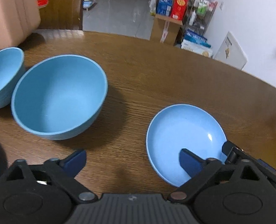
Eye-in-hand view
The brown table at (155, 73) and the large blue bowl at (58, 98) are 215mm apart.
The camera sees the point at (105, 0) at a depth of 2410mm.
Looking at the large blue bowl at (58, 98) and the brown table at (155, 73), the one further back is the brown table.
